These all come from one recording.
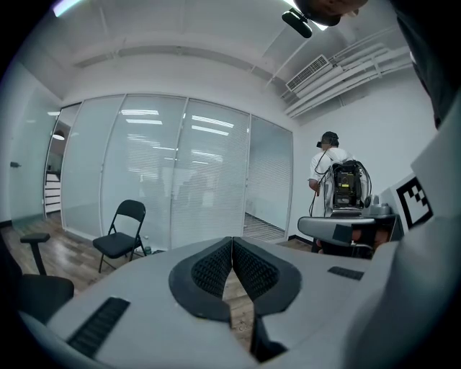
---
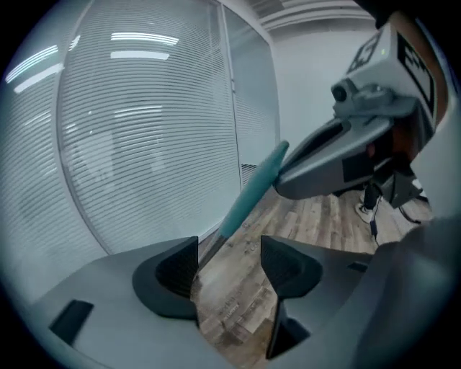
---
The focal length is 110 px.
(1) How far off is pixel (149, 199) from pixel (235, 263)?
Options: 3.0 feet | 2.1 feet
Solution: 2.1 feet
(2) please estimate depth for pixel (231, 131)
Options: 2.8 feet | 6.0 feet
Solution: 2.8 feet
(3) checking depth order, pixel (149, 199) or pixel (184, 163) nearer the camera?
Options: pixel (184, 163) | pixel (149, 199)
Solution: pixel (149, 199)
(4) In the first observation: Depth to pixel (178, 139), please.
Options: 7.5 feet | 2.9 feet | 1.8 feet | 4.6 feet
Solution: 4.6 feet
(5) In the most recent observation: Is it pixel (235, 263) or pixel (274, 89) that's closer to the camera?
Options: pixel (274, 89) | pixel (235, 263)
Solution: pixel (235, 263)
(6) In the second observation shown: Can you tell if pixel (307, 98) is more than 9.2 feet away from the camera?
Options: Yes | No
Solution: No
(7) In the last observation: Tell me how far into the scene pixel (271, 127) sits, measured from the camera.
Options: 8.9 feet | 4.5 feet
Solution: 4.5 feet
